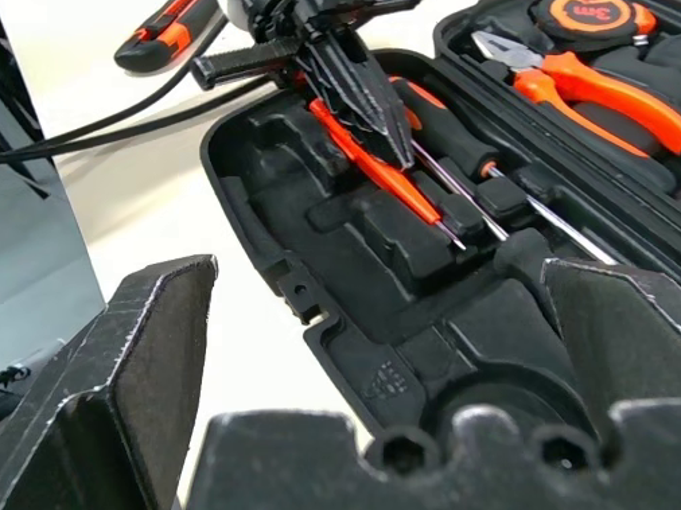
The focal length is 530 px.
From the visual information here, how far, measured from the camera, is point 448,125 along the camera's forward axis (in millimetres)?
265

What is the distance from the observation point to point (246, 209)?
0.246 meters

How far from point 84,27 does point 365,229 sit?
32.5cm

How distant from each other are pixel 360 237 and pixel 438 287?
0.045m

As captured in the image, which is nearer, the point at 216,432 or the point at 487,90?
the point at 216,432

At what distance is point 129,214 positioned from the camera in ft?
0.938

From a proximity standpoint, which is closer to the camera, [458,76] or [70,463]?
[70,463]

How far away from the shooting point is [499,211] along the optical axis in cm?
23.1

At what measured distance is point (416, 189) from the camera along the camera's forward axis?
0.810ft

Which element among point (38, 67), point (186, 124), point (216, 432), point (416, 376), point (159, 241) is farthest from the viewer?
point (38, 67)

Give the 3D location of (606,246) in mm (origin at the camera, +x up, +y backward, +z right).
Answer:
(3, -221, 111)

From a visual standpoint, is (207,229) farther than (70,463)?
Yes

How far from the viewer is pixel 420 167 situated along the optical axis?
0.854 ft

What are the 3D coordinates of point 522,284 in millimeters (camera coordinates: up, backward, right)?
(-11, -208, 72)

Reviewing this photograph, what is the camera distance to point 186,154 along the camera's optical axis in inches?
12.28

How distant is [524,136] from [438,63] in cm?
7.2

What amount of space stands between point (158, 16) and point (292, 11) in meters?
0.192

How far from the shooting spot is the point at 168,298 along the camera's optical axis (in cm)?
7.6

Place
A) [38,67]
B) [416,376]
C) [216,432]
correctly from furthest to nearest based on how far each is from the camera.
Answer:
[38,67] → [416,376] → [216,432]

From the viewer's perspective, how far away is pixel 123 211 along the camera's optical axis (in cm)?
28.8

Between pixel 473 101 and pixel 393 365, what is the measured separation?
15.0 centimetres

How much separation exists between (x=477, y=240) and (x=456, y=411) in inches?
3.20

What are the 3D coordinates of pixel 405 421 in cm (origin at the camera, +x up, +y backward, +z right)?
(-5.6, -18.0, 2.2)
